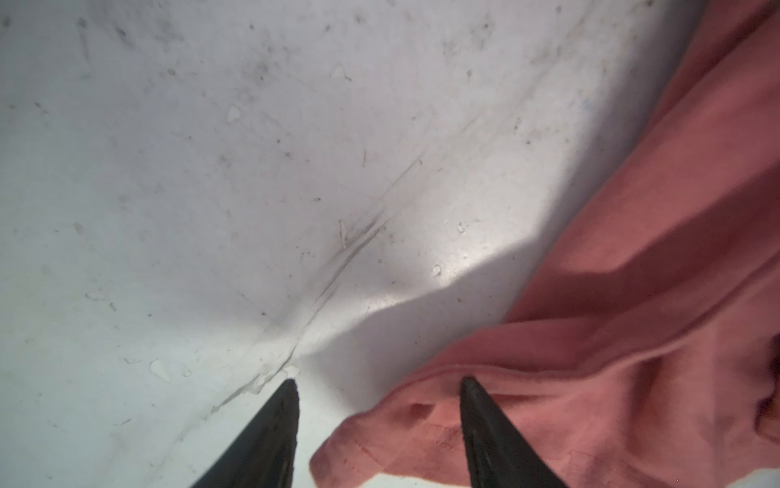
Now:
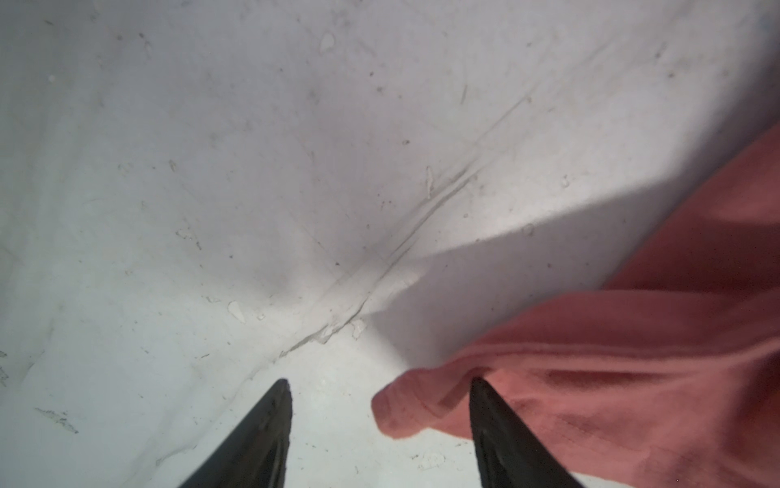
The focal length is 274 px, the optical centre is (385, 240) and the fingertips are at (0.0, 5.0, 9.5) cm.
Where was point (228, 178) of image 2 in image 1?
[141, 238]
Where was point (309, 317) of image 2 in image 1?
[240, 368]
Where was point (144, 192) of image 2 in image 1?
[46, 256]
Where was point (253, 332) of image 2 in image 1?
[179, 390]
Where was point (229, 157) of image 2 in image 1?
[141, 218]
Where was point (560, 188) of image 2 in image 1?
[457, 234]
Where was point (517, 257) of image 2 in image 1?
[431, 295]
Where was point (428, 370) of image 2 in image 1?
[365, 413]
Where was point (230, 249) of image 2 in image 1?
[148, 308]
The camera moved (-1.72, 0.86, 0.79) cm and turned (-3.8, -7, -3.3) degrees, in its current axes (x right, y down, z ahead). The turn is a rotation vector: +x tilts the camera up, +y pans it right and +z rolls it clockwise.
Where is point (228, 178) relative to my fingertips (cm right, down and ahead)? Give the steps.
In image 1: (141, 238)
Lens distortion: small
Corrected for the turn = (141, 238) rotated by (3.8, 7, 3.3) degrees = (195, 209)
Shift in x = 195 - 228 = -33 px
Pixels from centre = 195 - 385 = -190 px
Depth = (focal length * move right - pixels from centre * move ahead) / shift = (274 * (-1.72) - (-190) * 0.79) / (-33) = (-471.28 - (-150.1)) / (-33) = -321.18 / (-33) = 9.7 cm
Right of the camera = (x - centre x) * depth / focal length = (228 - 385) * 9.7 / 274 = -5.6 cm
Down from the camera = (y - centre y) * depth / focal length = (178 - 240) * 9.7 / 274 = -2.2 cm
From the fingertips = (right, down, depth) - fingertips = (-5.6, -2.2, 9.7) - (0.0, 5.0, 9.5) = (-5.6, -7.2, 0.2) cm
Between the fingers? no
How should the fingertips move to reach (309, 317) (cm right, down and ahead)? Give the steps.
In image 1: (240, 368)
Lens distortion: small
Corrected for the turn = (240, 368) rotated by (3.8, 7, 3.3) degrees = (278, 333)
Shift in x = 278 - 309 = -31 px
Pixels from centre = 278 - 385 = -107 px
Depth = (focal length * move right - pixels from centre * move ahead) / shift = (274 * (-1.72) - (-107) * 0.79) / (-31) = (-471.28 - (-84.53)) / (-31) = -386.75 / (-31) = 12.5 cm
Right of the camera ≈ -3.5 cm
Down from the camera ≈ 3.3 cm
From the fingertips = (right, down, depth) - fingertips = (-3.5, 3.3, 12.5) - (0.0, 5.0, 9.5) = (-3.5, -1.7, 3.0) cm
Between the fingers? no
